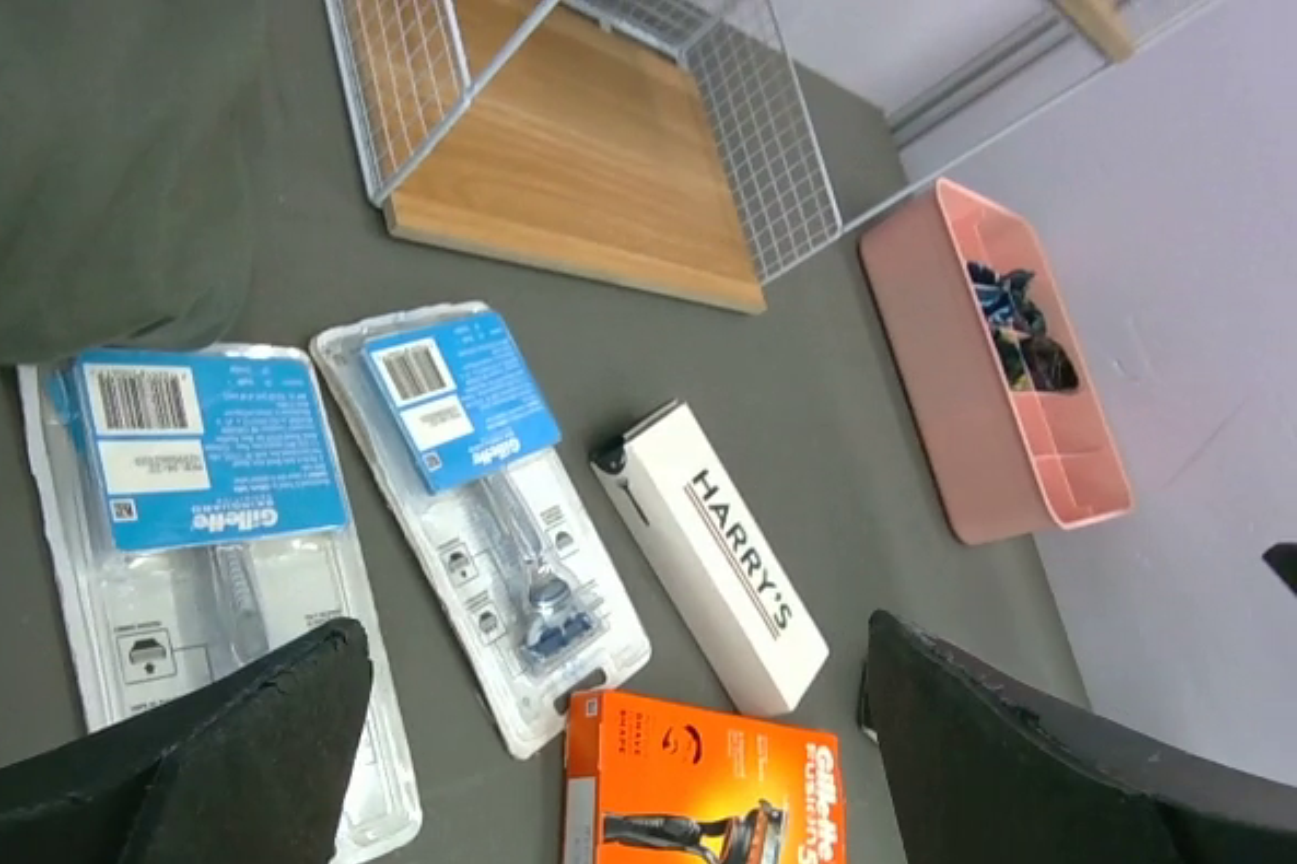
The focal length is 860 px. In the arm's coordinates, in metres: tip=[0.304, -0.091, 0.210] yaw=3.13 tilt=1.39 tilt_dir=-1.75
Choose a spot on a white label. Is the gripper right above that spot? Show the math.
White label: at (138, 466)
Going straight down, the gripper lands at: (234, 776)
Error right in the image ≈ -0.055 m
Error up in the image ≈ 0.088 m
Image right, in the arm's axes = (cos(yaw), sin(yaw)) = (cos(3.13), sin(3.13)) = (-1.000, 0.012)
Image up, in the arm's axes = (-sin(yaw), cos(yaw)) = (-0.012, -1.000)
Move = error right · image right + error up · image up = -0.055 · (-1.000, 0.012) + 0.088 · (-0.012, -1.000) = (0.054, -0.089) m
New position = tip + move = (0.304, -0.091) + (0.054, -0.089) = (0.358, -0.180) m
Distance to move = √(0.054² + (-0.089)²) = 0.104 m
Lined up (within 0.02 m)? 0.104 ≥ 0.02, so no
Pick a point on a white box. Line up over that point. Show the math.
White box: at (663, 473)
Going straight down, the gripper lands at: (234, 776)
Error right in the image ≈ 0.170 m
Error up in the image ≈ 0.164 m
Image right, in the arm's axes = (cos(yaw), sin(yaw)) = (cos(3.13), sin(3.13)) = (-1.000, 0.012)
Image up, in the arm's axes = (-sin(yaw), cos(yaw)) = (-0.012, -1.000)
Move = error right · image right + error up · image up = 0.170 · (-1.000, 0.012) + 0.164 · (-0.012, -1.000) = (-0.172, -0.162) m
New position = tip + move = (0.304, -0.091) + (-0.172, -0.162) = (0.132, -0.253) m
Distance to move = √((-0.172)² + (-0.162)²) = 0.236 m
Lined up before the move (within 0.02 m)? 0.236 ≥ 0.02, so no
